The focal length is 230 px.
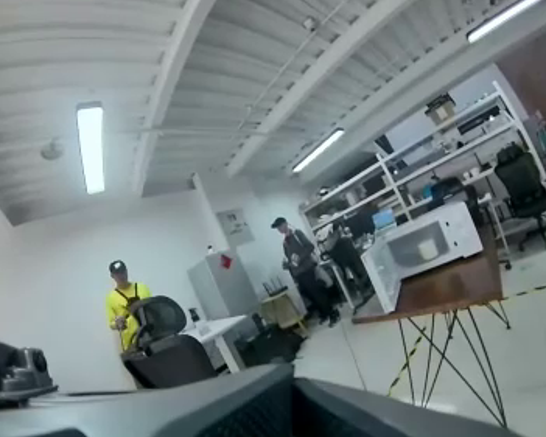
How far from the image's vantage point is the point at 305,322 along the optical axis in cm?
330.2

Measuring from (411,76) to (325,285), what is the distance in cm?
330.2

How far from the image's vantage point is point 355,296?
3.23 metres

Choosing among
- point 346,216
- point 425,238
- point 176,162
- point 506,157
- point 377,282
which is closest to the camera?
point 377,282

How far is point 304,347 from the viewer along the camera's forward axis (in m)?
2.51

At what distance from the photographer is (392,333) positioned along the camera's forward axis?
1.85m

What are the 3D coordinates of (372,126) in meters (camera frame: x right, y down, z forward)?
(1.730, -1.659, 3.851)

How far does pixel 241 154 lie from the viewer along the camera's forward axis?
3.50m

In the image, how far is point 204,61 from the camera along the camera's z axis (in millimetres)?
1859

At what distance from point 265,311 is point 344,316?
1.08 m

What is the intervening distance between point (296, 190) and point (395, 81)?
8.901ft

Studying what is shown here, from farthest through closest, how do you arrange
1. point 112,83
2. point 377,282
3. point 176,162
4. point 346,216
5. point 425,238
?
point 346,216 > point 176,162 > point 112,83 > point 425,238 > point 377,282

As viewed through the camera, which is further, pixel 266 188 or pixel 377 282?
pixel 266 188

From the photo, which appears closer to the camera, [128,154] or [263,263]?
[128,154]

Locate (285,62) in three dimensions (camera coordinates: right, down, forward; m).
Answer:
(0.105, -1.613, 2.230)

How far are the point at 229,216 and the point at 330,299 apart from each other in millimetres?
1935

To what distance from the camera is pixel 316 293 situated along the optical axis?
291.8 centimetres

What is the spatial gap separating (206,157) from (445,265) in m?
3.22

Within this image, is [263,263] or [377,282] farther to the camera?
[263,263]

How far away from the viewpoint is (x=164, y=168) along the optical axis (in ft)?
10.26

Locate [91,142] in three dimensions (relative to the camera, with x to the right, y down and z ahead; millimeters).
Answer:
(-1374, -597, 1536)

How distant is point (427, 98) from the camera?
3.14m

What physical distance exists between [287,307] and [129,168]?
2.69 m
